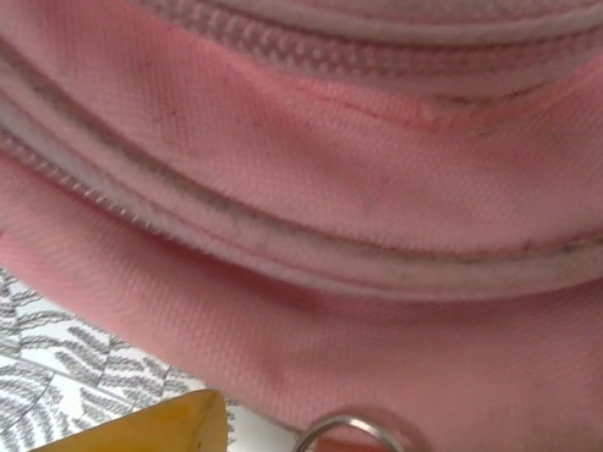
Query: What's the distance from my viewpoint to the surface at [503, 144]?
A: 4cm B: 8cm C: 2cm
Result: B
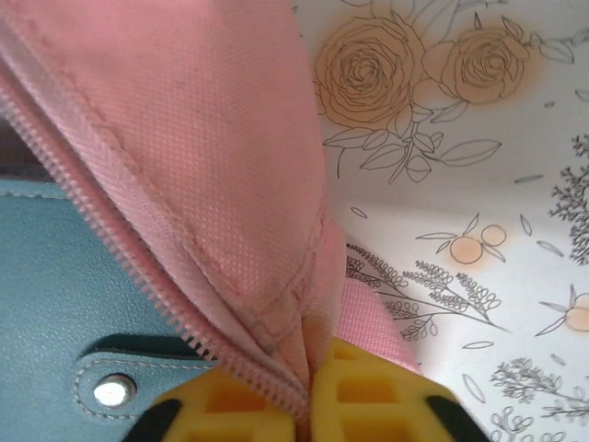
Query: What's the distance from my viewpoint to the surface at [575, 401]?
A: 113cm B: 14cm C: 27cm D: 56cm
Result: B
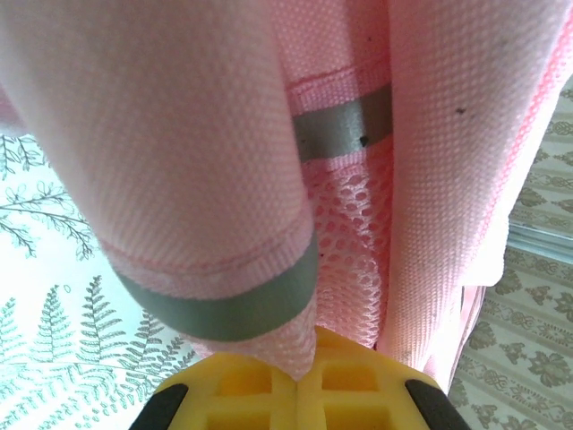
Query: What's the distance from my viewpoint to the surface at [55, 359]?
A: 13cm B: 19cm
Result: B
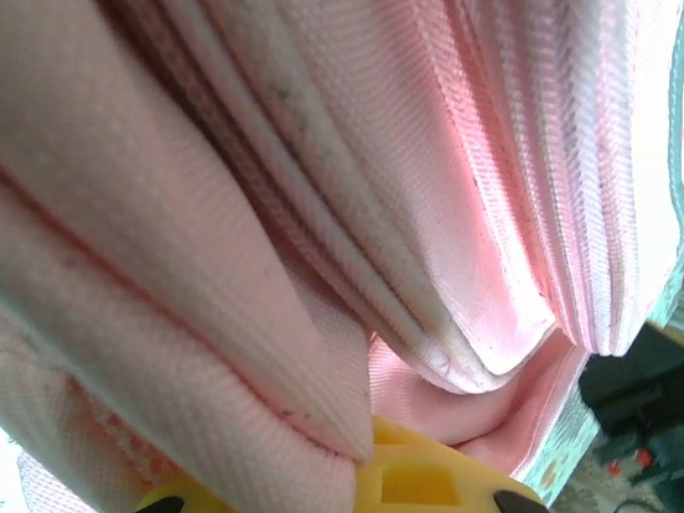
Query: What's the distance from my viewpoint to the surface at [383, 478]?
A: 4cm B: 7cm
Result: B
